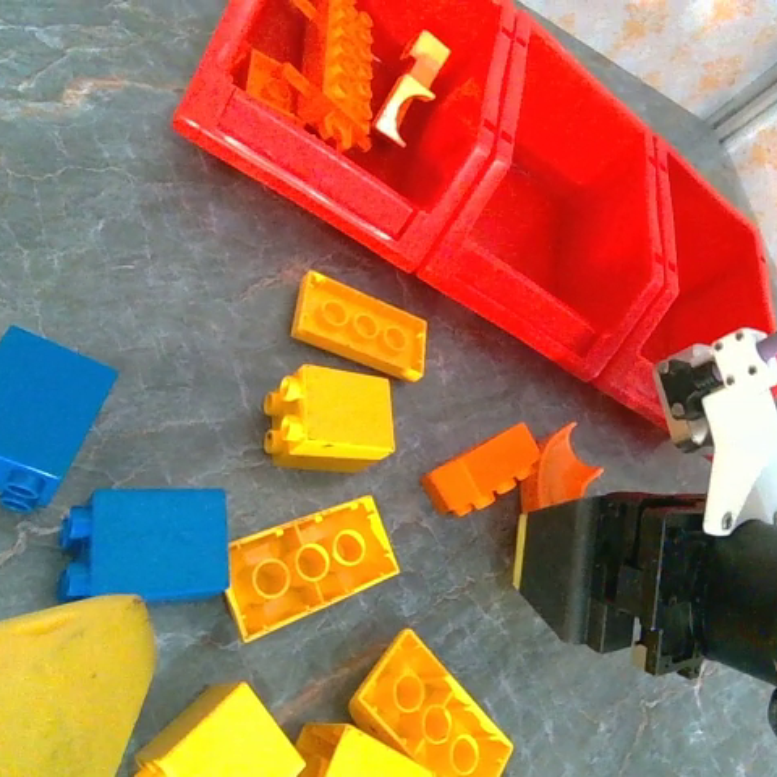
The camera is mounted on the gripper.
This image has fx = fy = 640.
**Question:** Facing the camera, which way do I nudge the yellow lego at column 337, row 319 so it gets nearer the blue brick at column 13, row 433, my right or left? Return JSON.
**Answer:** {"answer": "right"}

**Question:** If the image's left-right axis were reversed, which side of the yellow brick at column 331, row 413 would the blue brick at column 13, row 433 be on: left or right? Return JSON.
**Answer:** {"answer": "right"}

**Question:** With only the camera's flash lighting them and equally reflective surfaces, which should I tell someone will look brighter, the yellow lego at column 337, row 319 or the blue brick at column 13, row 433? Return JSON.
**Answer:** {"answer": "the blue brick"}

